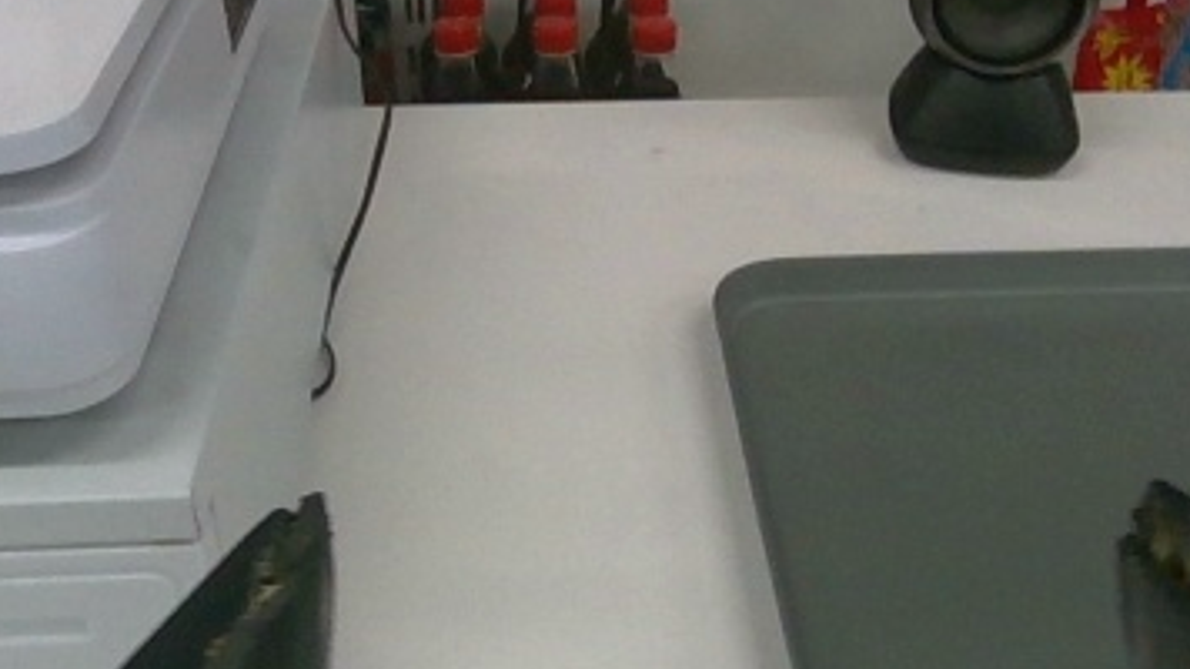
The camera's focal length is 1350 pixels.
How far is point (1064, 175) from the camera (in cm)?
67.9
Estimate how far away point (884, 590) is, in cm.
42.4
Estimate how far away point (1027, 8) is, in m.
0.66
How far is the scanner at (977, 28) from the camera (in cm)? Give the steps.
Real size ≈ 8.0 cm
Opposite edges: (913, 19), (1078, 44)
Size in the image = √((1078 − 913)² + (44 − 19)²) = 167 px
Depth = focal length × real size / size in the image = 1350 × 8.0 / 167 = 64.7 cm
